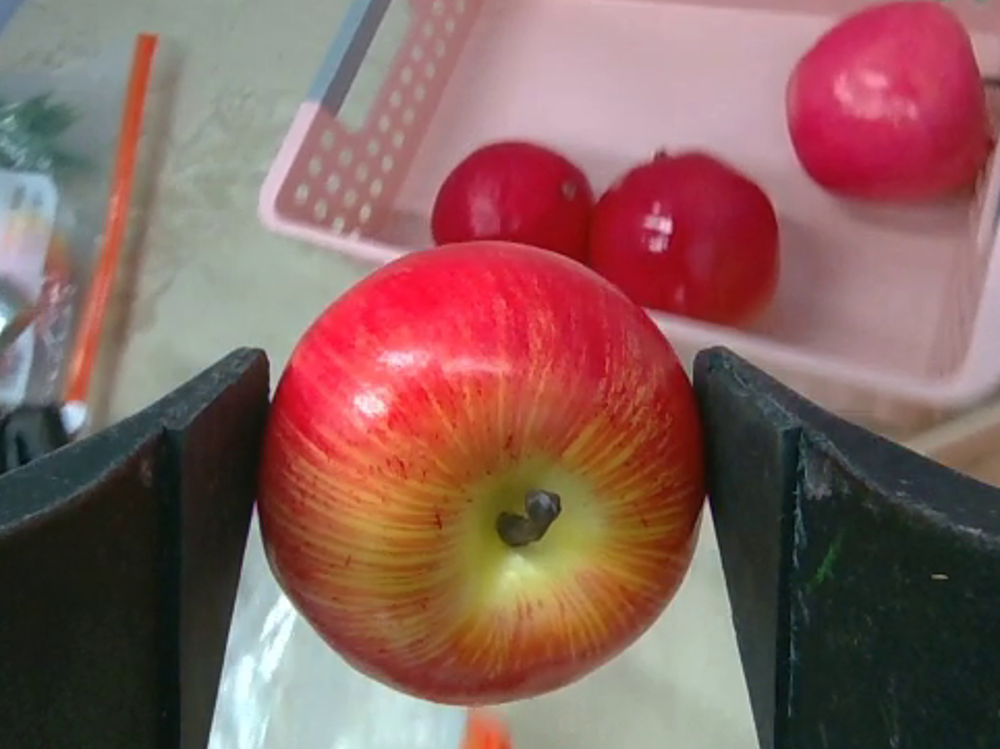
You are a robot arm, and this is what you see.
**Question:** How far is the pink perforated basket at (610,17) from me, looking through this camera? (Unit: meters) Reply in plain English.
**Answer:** Maybe 0.442 metres.

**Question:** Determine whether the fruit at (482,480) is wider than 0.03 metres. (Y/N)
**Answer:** Y

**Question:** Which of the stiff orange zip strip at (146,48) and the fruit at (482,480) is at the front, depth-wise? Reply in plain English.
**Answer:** The fruit is nearer.

